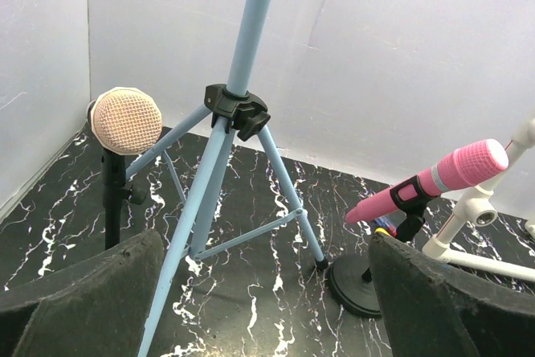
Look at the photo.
Q1. Tell me how wide the beige microphone seen at x=126, y=118 is. (Unit: centimeters) Roughly is fine. Answer in a sentence.
A1. Edge to edge, the beige microphone seen at x=126, y=118 spans 5 centimeters.

Q2. Looking at this photo, what's the depth of the black clip seen at x=242, y=108? (Unit: centimeters) Roughly is fine. Answer in a sentence.
A2. The depth of the black clip seen at x=242, y=108 is 32 centimeters.

Q3. How do the pale-blue leg seen at x=177, y=244 and the beige microphone seen at x=126, y=118 compare, which is closer to the camera? Answer in a sentence.
A3. The pale-blue leg seen at x=177, y=244 and the beige microphone seen at x=126, y=118 differ in depth, and the closer of them is the beige microphone.

